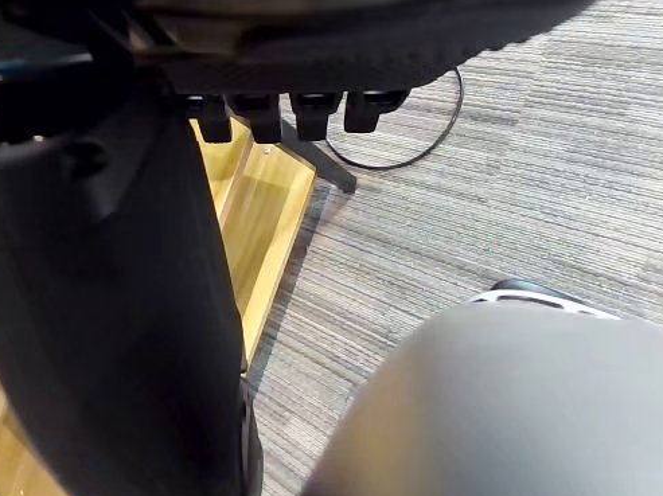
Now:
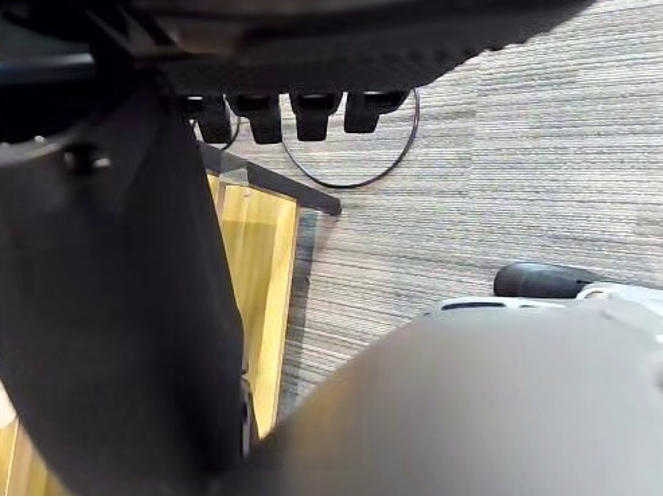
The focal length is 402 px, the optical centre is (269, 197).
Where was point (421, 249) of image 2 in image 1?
[425, 245]
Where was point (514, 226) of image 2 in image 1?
[523, 243]
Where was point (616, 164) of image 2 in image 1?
[640, 207]
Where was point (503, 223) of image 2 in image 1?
[513, 238]
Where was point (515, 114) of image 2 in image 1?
[555, 133]
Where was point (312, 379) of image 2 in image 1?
[289, 344]
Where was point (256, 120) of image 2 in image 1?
on the gripper
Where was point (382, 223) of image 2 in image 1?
[392, 211]
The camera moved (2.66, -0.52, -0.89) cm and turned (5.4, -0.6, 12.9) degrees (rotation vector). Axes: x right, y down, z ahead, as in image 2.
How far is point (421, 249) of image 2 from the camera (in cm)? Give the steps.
Match in image 1: (425, 245)
Lens distortion: small
Corrected for the turn = (425, 245) rotated by (-5.4, 0.6, -12.9) degrees = (443, 247)
Shift in x = 443 − 421 = 22 px
Pixels from centre = 443 − 269 = 174 px
Depth = (focal length × move right − pixels from centre × move ahead) / shift = (402 × 2.66 − 174 × (-0.89)) / 22 = (1069.32 − (-154.86)) / 22 = 1224.18 / 22 = 55.6 cm
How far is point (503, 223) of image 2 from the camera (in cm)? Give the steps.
Match in image 1: (513, 238)
Lens distortion: small
Corrected for the turn = (513, 238) rotated by (-5.4, 0.6, -12.9) degrees = (528, 220)
Shift in x = 528 − 503 = 25 px
Pixels from centre = 528 − 269 = 259 px
Depth = (focal length × move right − pixels from centre × move ahead) / shift = (402 × 2.66 − 259 × (-0.89)) / 25 = (1069.32 − (-230.51)) / 25 = 1299.83 / 25 = 52.0 cm
